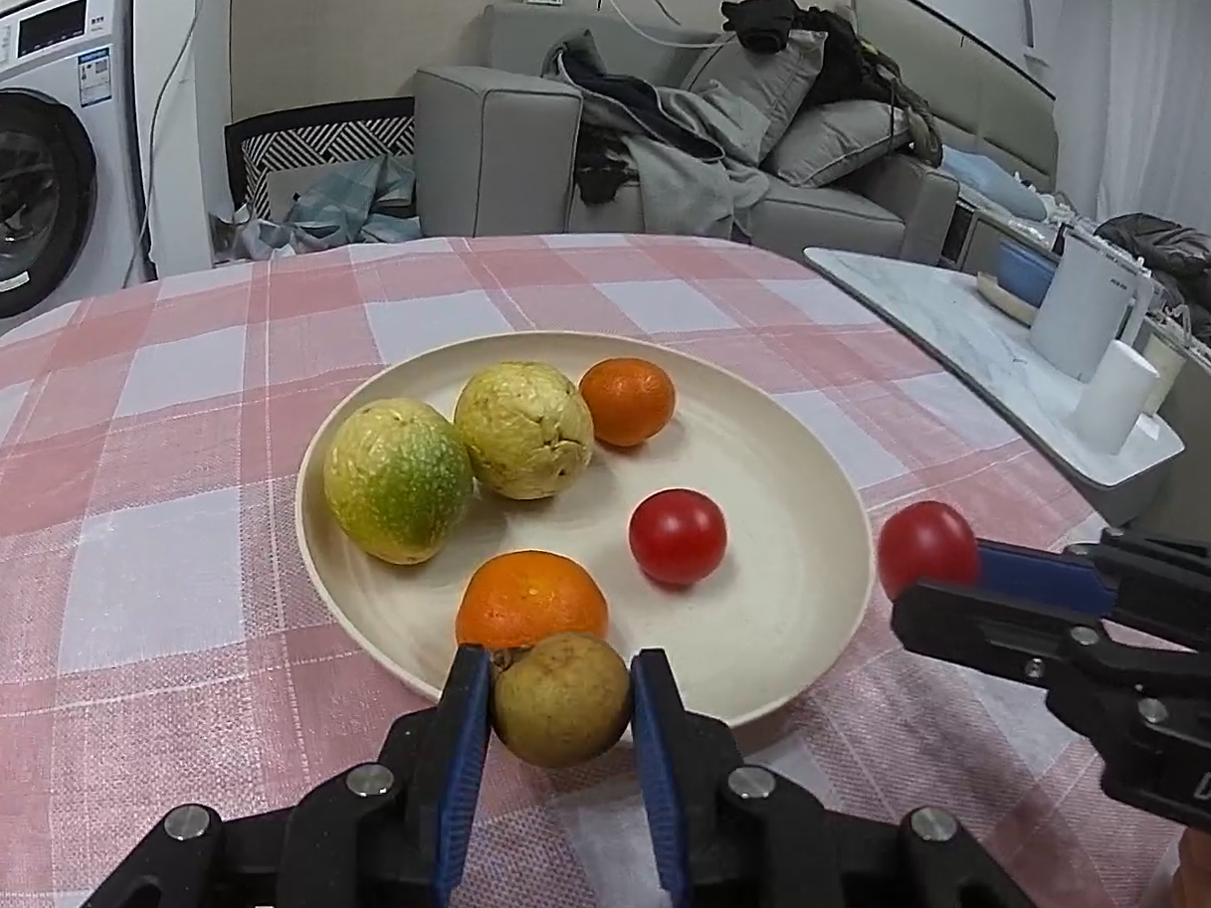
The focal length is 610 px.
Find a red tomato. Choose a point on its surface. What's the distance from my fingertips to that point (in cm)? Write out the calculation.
Where the fingertips would meet: pixel (560, 664), depth ≈ 13.1 cm
Red tomato: pixel (678, 537), depth ≈ 18.5 cm
Forward = object depth - fingertip depth = 18.5 - 13.1 = 5.4 cm
Right of the fingertips ≈ 3.6 cm
Down from the fingertips ≈ -2.5 cm
Total distance = sqrt(forward^2 + right^2 + down^2) = sqrt(5.4^2 + 3.6^2 + (-2.5)^2) = 7.0 cm
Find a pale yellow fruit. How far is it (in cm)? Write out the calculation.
Location: (523, 428)
Opposite edges: (496, 363), (556, 495)
Size in pixels = sqrt((556 - 496)^2 + (495 - 363)^2) = 145 px
Actual size ≈ 4.9 cm
Depth = focal length * actual size / size in pixels = 610 * 4.9 / 145 = 20.6 cm
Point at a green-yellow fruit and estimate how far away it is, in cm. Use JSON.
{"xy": [397, 482], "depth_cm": 16.8}
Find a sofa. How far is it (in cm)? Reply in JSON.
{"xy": [498, 148], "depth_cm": 92.1}
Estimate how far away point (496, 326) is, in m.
0.331
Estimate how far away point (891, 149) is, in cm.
133.0
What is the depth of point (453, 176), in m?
1.118
